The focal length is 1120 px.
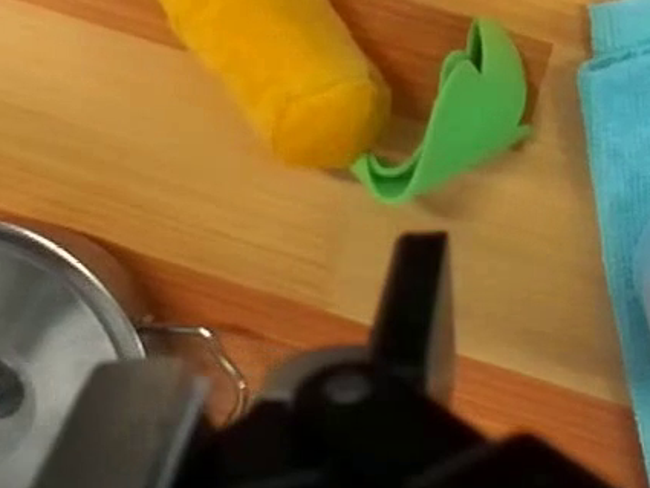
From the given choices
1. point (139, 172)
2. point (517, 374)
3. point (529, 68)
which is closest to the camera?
point (529, 68)

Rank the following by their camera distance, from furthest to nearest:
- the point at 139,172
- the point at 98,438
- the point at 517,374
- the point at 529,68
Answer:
the point at 139,172 > the point at 517,374 > the point at 529,68 > the point at 98,438

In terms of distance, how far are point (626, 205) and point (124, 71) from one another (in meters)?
0.145

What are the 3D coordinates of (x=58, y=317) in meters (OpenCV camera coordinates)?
(-0.067, 0.018, 0.316)

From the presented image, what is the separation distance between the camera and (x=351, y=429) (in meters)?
0.111

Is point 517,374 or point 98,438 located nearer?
point 98,438

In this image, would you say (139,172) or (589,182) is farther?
(139,172)

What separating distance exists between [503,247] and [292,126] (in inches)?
2.81

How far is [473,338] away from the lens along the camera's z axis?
31.5 cm

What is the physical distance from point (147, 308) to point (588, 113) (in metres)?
0.143

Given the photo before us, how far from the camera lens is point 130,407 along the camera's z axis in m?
0.114

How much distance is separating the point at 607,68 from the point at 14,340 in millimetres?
171

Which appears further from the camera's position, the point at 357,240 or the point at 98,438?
the point at 357,240

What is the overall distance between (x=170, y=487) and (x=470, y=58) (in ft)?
0.619

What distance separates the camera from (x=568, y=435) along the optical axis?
0.314 m

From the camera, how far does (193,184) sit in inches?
13.03

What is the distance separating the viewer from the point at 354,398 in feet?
0.377

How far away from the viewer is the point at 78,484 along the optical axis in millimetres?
106

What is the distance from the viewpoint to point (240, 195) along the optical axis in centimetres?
32.7

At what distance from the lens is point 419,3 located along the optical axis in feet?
0.970

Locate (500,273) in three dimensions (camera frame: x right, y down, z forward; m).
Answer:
(0.048, 0.008, 0.308)

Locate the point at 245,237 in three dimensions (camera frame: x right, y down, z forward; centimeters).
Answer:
(-2.1, -0.2, 33.0)

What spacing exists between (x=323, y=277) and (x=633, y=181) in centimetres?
9.4
